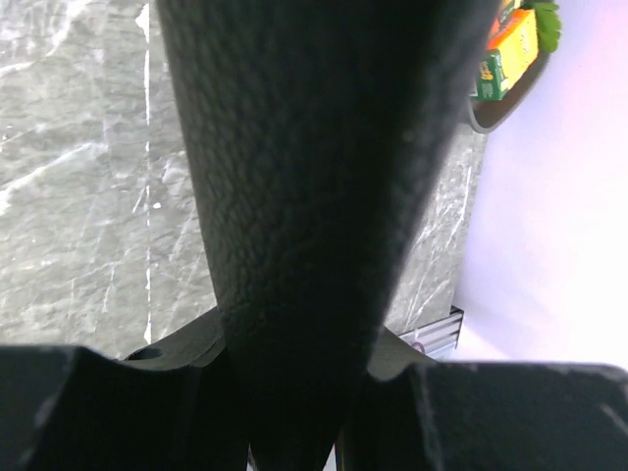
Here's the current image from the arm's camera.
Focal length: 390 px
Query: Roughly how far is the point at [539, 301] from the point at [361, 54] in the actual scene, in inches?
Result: They're about 31.3 in apart.
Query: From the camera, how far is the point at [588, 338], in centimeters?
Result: Its depth is about 64.8 cm.
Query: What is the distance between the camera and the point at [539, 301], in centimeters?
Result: 70.5 cm from the camera.
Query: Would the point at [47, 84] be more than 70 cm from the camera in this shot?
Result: no
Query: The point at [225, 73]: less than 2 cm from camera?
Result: no
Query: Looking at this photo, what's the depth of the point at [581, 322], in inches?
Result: It's roughly 25.7 in from the lens.
